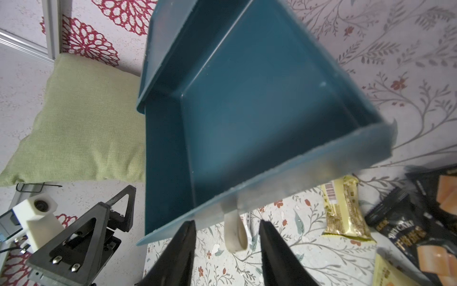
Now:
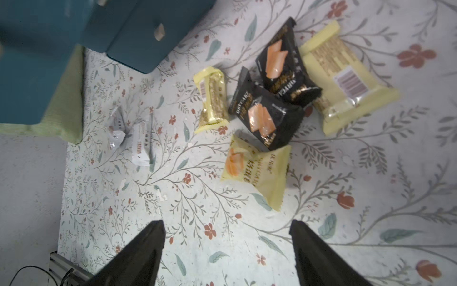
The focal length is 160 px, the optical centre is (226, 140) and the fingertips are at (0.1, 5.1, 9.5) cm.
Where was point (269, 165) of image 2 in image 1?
out of view
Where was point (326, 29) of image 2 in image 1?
out of view
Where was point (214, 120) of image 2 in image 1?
[353, 233]
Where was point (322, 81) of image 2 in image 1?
out of view
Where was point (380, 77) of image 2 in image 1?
out of view
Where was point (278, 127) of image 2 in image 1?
out of view
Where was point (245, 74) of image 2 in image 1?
[401, 196]
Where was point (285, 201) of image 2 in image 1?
out of view
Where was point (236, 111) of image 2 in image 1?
[390, 234]
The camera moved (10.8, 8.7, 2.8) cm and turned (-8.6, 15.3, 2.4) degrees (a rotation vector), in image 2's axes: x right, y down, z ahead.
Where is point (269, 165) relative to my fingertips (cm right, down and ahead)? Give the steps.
Match in image 1: out of view, so can't triangulate
Depth ≈ 14.5 cm
Right of the camera = (x − centre x) × depth ÷ focal length = (269 − 226) × 14.5 ÷ 160 = 3.9 cm
Down from the camera = (y − centre y) × depth ÷ focal length = (165 − 140) × 14.5 ÷ 160 = 2.3 cm
Offset = (right, down, depth) − fingertips = (3.9, 2.3, 14.5) − (0.1, 5.1, 9.5) = (3.8, -2.8, 5.0) cm
If I closed now, would that point be between the fingertips? no
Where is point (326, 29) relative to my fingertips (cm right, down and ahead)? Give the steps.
Match in image 1: out of view, so can't triangulate
Depth ≈ 15.0 cm
Right of the camera ≈ 9.5 cm
Down from the camera ≈ -9.7 cm
Offset = (right, down, depth) − fingertips = (9.5, -9.7, 15.0) − (0.1, 5.1, 9.5) = (9.4, -14.8, 5.5) cm
If I closed now, would that point be between the fingertips? no
